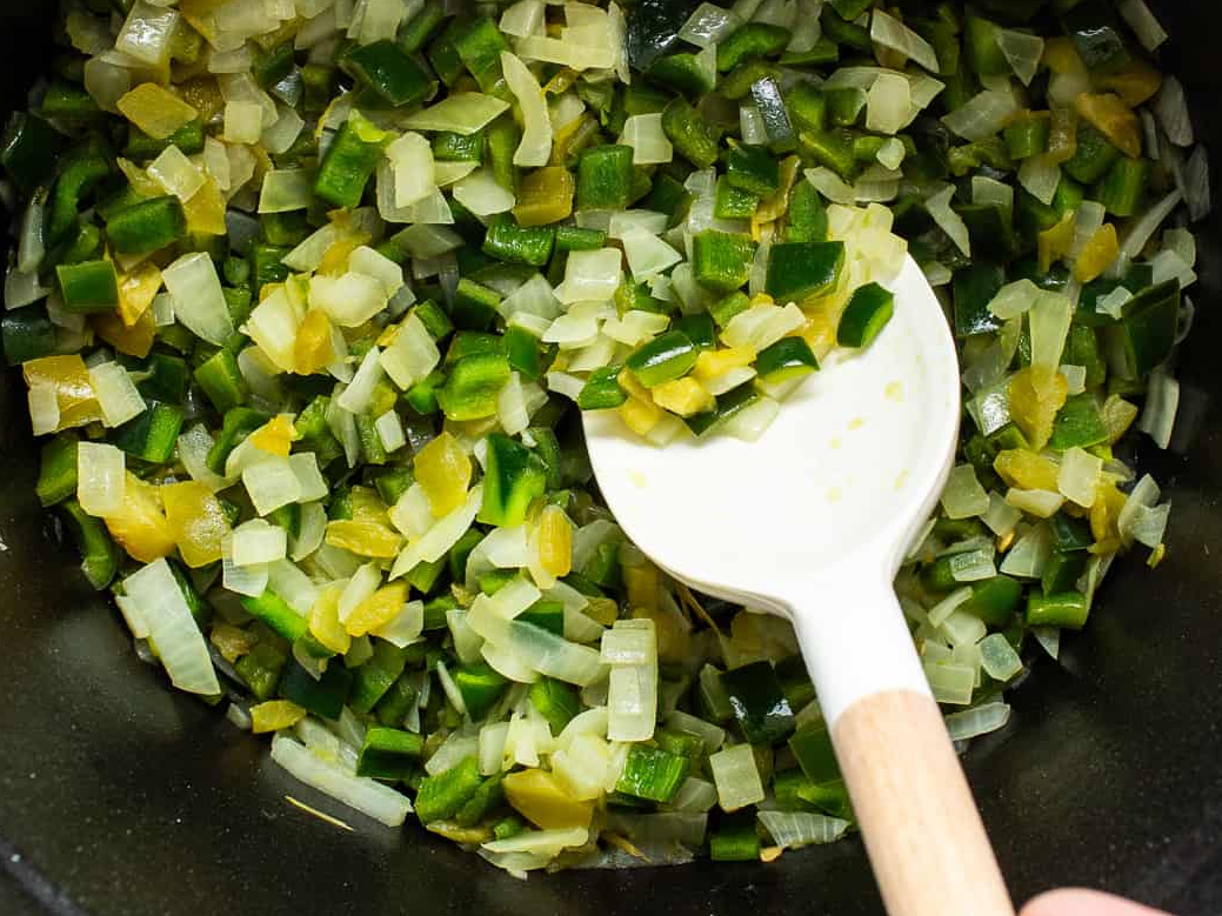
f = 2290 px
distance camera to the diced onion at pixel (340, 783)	39.6 centimetres
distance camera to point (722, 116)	41.5 centimetres
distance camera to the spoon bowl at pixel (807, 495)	39.0 centimetres
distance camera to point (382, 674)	39.9 centimetres
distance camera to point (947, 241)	41.5 centimetres
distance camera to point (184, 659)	39.5 centimetres
